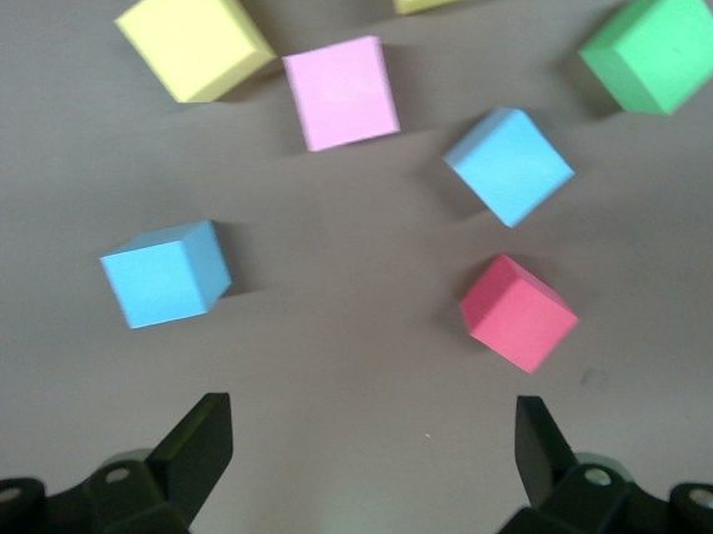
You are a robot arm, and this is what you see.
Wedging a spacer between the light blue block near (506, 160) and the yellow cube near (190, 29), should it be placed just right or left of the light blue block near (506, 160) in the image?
left
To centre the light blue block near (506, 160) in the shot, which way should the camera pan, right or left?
right
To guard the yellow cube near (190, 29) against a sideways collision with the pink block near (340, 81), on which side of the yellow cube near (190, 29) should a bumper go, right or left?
right
